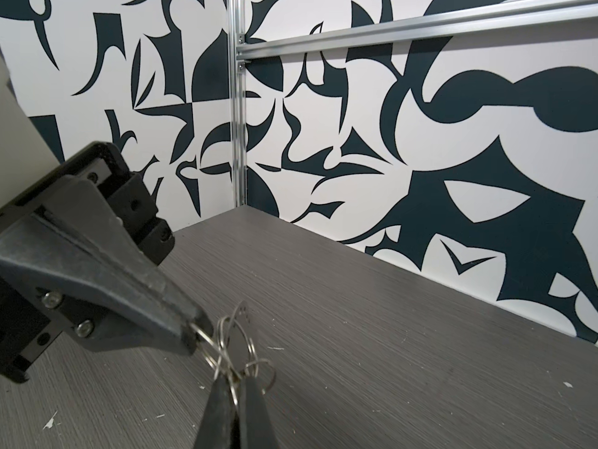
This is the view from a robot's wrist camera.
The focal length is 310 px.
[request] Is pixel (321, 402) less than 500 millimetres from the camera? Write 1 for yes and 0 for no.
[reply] 1
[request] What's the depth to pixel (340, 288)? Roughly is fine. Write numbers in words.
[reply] Six hundred millimetres
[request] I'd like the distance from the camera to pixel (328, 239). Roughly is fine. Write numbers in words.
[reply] Seven hundred eighty millimetres
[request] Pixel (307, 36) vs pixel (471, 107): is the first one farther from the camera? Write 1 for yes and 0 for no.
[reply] 1
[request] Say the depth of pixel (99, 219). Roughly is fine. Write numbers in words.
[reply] One hundred eight millimetres
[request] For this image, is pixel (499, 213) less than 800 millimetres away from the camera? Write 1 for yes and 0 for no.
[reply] 1
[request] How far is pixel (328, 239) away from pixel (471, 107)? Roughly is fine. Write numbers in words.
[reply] Three hundred seventy-two millimetres
